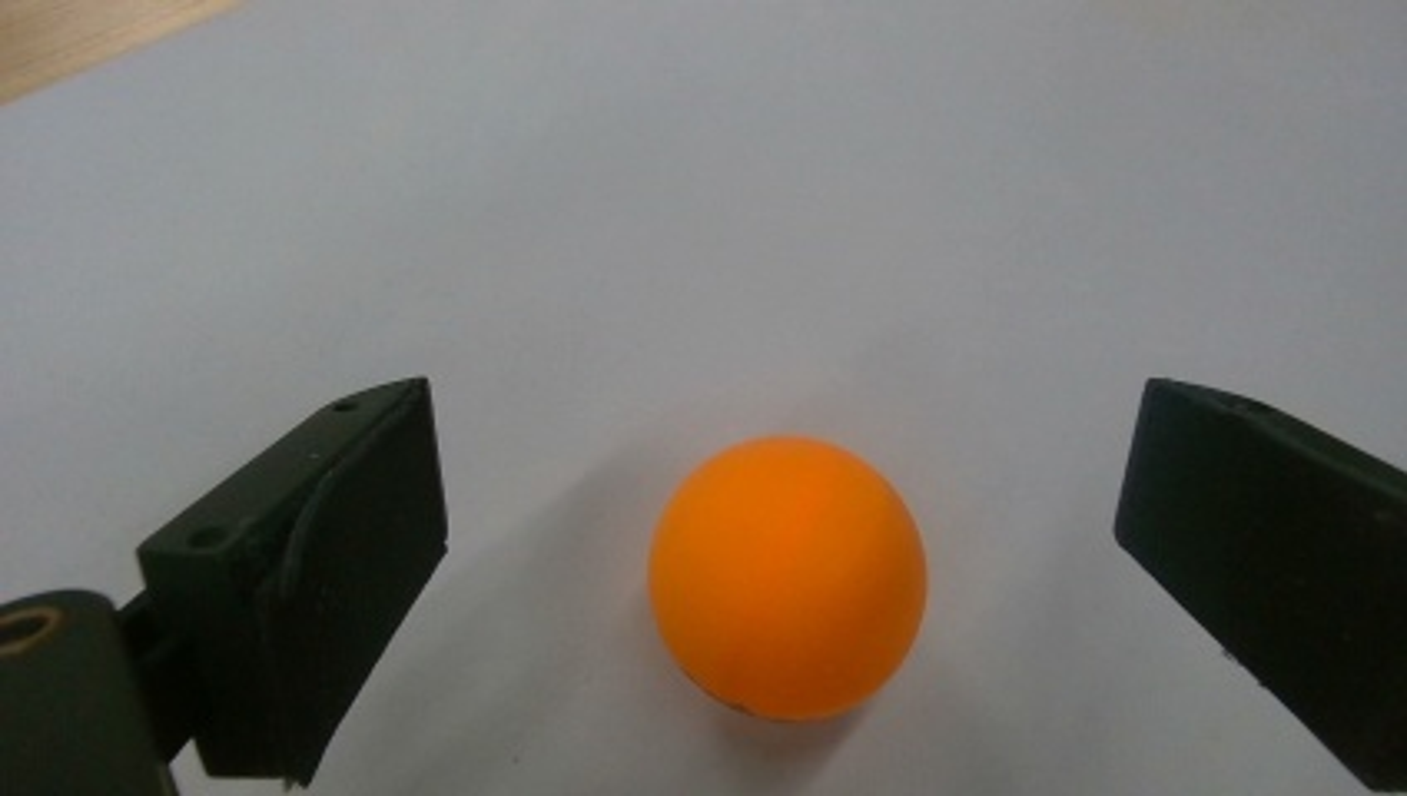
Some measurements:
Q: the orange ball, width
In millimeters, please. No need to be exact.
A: 38 mm
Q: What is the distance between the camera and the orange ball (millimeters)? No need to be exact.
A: 90 mm
